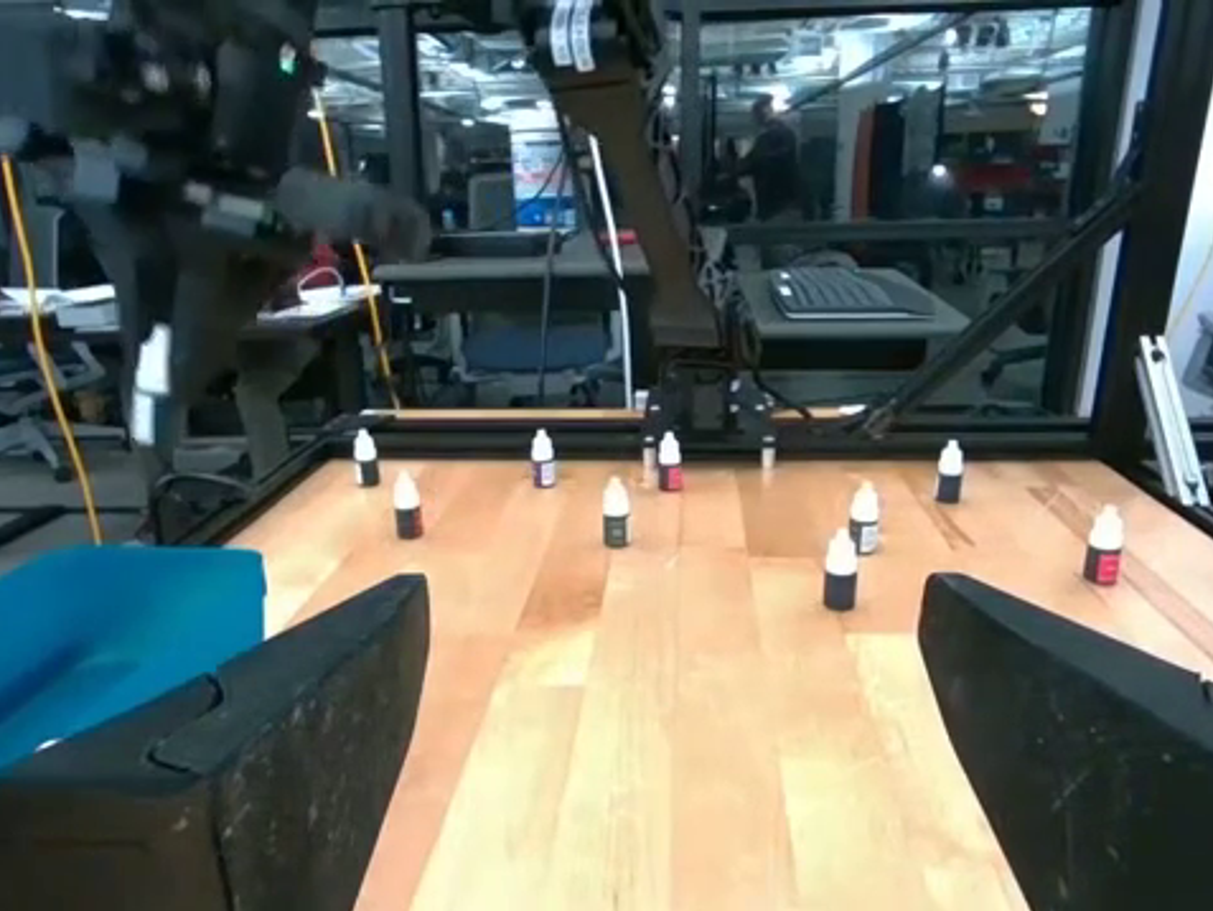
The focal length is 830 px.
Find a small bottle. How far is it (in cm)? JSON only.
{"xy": [1102, 561], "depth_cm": 51.1}
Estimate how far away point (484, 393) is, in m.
2.363
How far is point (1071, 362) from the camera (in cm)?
91.1
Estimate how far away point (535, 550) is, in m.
0.582
